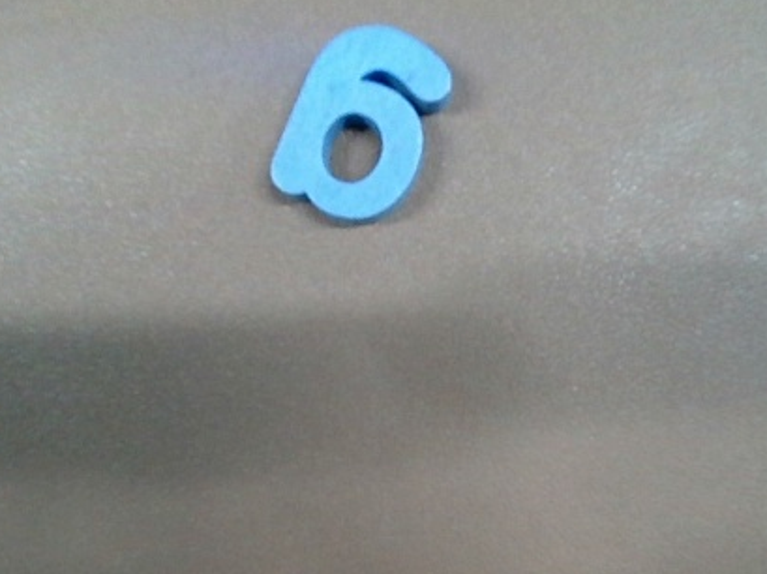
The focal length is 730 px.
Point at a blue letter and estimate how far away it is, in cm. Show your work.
Pixel: (375, 77)
Edge pixels: (325, 212), (401, 31)
Apparent size = sqrt((401 - 325)^2 + (212 - 31)^2) = 196 px
Real size: about 3.3 cm
Depth = focal length * real size / apparent size = 730 * 3.3 / 196 = 12.3 cm
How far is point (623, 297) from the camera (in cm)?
13.6
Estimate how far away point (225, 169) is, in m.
0.134
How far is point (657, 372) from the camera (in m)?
0.138
